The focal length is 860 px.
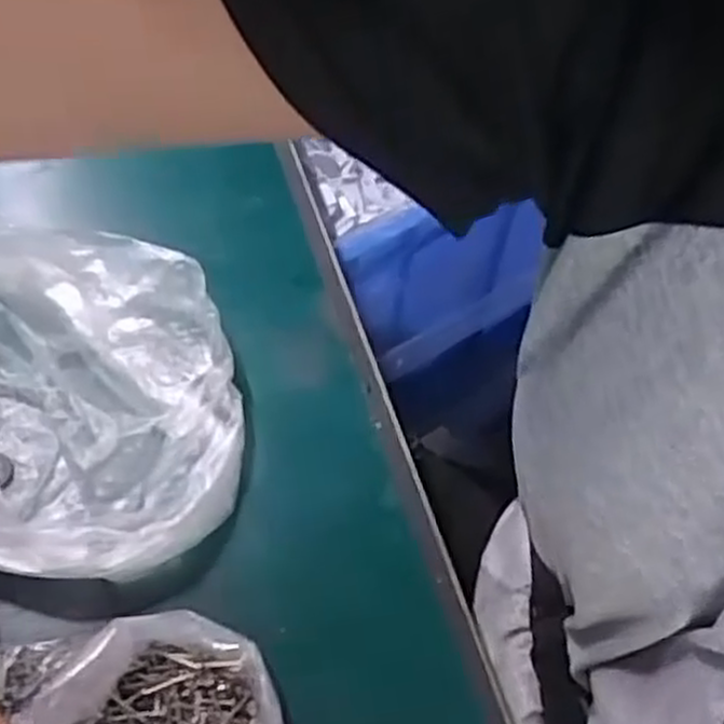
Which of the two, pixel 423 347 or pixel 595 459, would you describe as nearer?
pixel 595 459

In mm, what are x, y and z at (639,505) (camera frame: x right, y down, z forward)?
(84, 44, 263)

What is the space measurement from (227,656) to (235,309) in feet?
0.602

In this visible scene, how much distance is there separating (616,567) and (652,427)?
5.8 centimetres

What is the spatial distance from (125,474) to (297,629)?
107mm

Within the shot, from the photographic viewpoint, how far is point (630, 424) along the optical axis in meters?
0.254

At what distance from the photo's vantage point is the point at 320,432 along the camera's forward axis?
417mm

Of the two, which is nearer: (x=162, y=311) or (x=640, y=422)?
(x=640, y=422)

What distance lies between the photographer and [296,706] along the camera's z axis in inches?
13.43

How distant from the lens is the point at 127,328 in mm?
416

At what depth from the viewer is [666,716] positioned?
10.45 inches

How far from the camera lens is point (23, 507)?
0.382 meters

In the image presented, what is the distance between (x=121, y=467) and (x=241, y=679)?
116 mm

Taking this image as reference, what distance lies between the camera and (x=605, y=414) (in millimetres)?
260

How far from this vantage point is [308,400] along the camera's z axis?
1.395 ft

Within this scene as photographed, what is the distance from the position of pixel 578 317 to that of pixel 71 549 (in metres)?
0.220

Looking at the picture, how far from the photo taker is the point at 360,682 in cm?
35.3

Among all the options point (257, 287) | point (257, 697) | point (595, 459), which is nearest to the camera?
point (595, 459)

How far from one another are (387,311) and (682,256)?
0.548 metres

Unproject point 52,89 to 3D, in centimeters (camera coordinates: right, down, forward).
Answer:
(-7.0, -6.1, 19.6)

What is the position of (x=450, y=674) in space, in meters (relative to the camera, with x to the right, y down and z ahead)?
(0.038, 0.133, 0.359)

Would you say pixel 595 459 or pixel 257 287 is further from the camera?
pixel 257 287

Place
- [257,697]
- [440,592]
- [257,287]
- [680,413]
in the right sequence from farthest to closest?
[257,287] → [440,592] → [257,697] → [680,413]
